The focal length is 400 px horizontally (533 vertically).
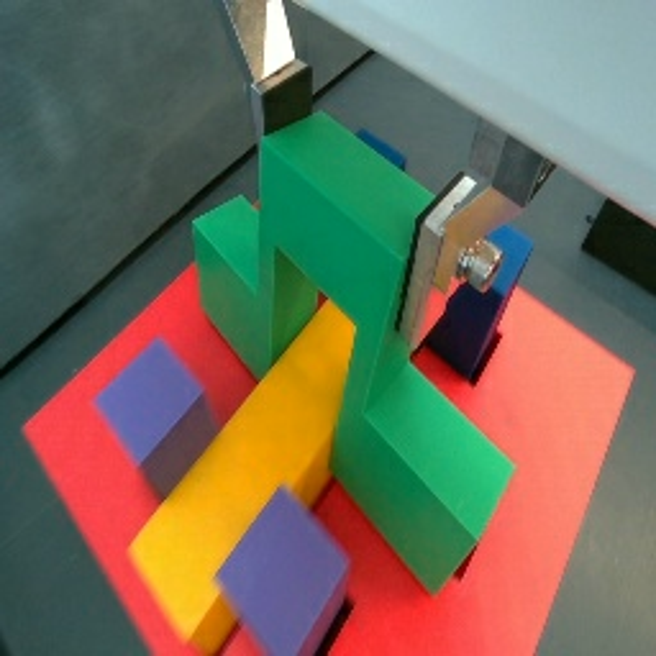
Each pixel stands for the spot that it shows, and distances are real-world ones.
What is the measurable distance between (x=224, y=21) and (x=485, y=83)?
0.317ft

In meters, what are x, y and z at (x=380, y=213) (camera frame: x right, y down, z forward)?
(0.018, -0.027, 0.122)

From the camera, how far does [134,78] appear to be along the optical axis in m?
0.318

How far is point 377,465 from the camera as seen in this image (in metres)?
0.157

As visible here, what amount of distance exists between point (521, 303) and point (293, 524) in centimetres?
17.5

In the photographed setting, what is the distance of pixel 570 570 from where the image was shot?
219mm

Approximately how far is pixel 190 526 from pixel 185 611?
2.2 cm

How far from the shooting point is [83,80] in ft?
0.980

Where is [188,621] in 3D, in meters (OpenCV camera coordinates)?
(-0.046, 0.075, 0.137)

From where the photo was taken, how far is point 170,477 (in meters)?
0.155

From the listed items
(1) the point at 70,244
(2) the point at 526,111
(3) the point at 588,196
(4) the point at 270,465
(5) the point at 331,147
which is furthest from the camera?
(3) the point at 588,196

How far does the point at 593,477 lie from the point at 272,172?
180mm

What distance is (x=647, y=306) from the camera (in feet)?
0.981

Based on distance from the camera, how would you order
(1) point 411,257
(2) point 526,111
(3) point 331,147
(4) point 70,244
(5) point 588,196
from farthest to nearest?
1. (5) point 588,196
2. (4) point 70,244
3. (3) point 331,147
4. (1) point 411,257
5. (2) point 526,111

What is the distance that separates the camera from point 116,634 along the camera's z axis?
0.208 meters

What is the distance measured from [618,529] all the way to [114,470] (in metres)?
0.276

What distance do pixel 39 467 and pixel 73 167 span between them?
0.535 ft

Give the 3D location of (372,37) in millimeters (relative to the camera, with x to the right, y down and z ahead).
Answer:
(10, -43, 78)

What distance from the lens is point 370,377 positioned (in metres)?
0.140

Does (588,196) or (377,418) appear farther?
(588,196)

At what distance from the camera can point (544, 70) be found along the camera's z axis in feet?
0.188

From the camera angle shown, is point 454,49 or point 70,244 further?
point 70,244

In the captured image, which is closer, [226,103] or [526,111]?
[526,111]
